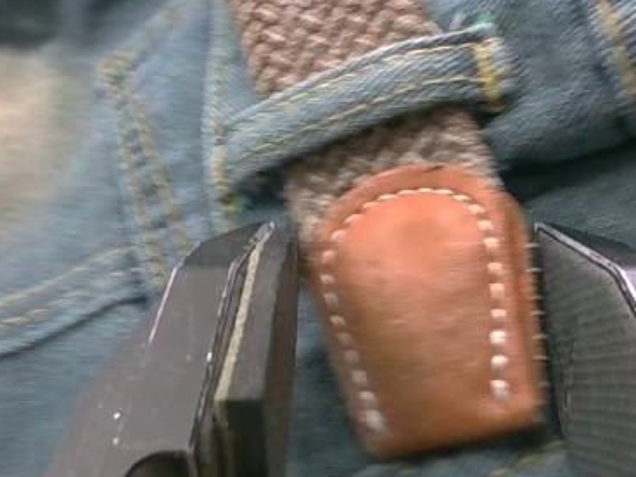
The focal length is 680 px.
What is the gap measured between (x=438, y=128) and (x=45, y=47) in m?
0.120

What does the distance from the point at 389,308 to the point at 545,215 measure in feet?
0.092

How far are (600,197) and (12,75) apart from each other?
0.474ft

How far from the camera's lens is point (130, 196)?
130 mm

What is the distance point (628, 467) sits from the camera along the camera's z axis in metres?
0.070

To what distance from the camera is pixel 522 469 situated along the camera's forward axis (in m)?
0.084

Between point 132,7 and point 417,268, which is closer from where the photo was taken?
point 417,268

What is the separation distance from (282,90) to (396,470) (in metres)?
0.060

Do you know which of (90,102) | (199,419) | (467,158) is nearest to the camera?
(199,419)

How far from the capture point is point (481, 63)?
0.318 ft

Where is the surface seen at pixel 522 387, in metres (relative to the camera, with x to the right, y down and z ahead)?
(0.028, 0.020, 0.090)

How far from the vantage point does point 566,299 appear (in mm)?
90

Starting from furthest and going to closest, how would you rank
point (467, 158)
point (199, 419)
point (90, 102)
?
point (90, 102) > point (467, 158) > point (199, 419)

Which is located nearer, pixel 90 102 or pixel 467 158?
pixel 467 158

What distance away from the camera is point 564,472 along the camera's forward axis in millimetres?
81

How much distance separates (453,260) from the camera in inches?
3.76

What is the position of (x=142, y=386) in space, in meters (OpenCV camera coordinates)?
(-0.016, 0.014, 0.065)

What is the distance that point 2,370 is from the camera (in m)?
0.124

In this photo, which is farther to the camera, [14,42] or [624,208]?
[14,42]

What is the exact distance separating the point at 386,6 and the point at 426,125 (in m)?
0.023

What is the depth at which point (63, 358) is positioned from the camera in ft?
0.400

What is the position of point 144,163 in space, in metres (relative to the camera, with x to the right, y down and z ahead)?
(-0.033, -0.014, 0.133)
